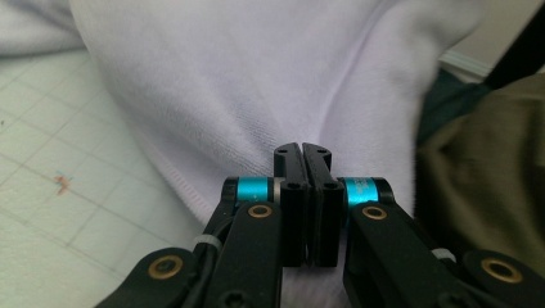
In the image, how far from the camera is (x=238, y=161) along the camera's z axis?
12.2cm

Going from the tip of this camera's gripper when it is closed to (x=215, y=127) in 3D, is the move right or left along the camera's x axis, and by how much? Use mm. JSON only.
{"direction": "left", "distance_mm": 35}

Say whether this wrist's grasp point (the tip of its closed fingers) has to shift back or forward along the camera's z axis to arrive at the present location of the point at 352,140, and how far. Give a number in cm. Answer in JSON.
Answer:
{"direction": "forward", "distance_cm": 3.3}

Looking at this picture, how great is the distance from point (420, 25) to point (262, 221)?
211mm

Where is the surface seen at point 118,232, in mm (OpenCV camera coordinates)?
(-70, 36, 127)

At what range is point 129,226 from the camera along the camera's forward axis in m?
0.13

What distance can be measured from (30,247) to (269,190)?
114 millimetres

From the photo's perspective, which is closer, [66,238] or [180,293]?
[180,293]

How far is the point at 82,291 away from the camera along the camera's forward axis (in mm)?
114

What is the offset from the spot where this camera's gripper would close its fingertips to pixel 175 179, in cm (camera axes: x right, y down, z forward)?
(-5.3, 0.4, 1.1)

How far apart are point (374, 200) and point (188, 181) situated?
0.256 ft

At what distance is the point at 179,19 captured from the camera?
0.535 ft

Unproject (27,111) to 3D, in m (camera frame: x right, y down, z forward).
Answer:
(-0.136, -0.024, 0.153)

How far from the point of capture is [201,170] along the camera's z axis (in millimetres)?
127

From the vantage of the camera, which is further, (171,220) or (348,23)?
(348,23)

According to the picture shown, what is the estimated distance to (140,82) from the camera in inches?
5.51

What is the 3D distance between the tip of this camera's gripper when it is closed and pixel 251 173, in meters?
0.02

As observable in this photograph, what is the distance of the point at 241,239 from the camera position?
0.06 meters

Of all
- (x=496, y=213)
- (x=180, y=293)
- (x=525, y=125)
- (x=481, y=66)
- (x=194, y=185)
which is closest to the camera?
(x=180, y=293)

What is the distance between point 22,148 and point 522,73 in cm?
53.3

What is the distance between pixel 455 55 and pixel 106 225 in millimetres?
1390

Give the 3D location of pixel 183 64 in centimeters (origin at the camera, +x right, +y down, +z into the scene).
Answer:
(-4.7, -4.7, 14.8)

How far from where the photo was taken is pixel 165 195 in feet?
0.44

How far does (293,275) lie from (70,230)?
105 millimetres

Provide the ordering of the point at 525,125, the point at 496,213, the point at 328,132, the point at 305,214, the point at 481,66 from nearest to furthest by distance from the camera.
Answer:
the point at 305,214 < the point at 328,132 < the point at 496,213 < the point at 525,125 < the point at 481,66

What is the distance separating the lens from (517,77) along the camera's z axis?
1.249 feet

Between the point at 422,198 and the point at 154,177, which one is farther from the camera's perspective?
the point at 422,198
